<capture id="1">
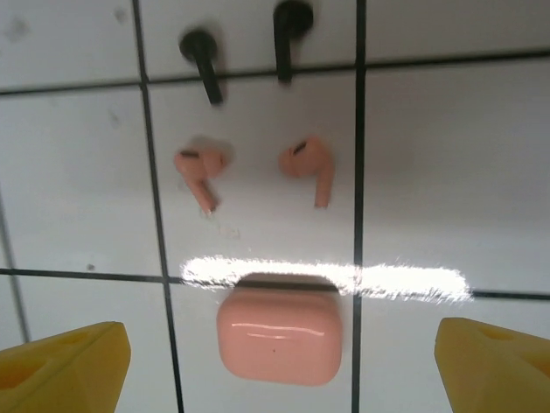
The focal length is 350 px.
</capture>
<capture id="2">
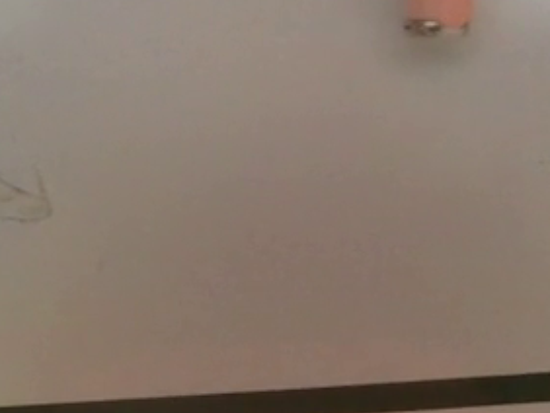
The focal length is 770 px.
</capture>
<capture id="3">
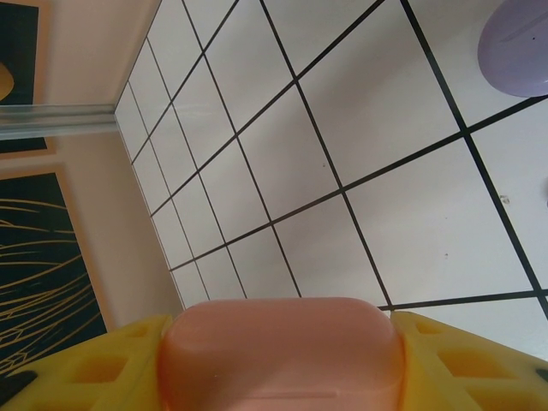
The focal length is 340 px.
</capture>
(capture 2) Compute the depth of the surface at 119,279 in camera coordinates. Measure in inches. About 3.3 in
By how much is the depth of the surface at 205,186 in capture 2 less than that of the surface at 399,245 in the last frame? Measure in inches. 6.5 in
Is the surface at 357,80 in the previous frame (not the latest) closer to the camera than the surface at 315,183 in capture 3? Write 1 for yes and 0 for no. 1
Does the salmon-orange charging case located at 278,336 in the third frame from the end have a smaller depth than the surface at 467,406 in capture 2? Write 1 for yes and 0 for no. 0
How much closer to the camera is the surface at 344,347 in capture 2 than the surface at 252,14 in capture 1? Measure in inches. 2.4 in
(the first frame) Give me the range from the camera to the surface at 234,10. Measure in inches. About 5.8 in
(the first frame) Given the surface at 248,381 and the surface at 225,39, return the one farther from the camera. The surface at 248,381
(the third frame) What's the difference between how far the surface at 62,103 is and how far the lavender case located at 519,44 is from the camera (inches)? About 16.9 in
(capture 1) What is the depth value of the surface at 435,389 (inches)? About 6.6 in
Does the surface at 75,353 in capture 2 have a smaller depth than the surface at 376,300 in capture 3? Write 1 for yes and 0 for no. 1
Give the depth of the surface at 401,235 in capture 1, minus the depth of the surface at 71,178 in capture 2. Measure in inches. 2.9 in
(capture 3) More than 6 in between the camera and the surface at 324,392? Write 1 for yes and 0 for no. 0
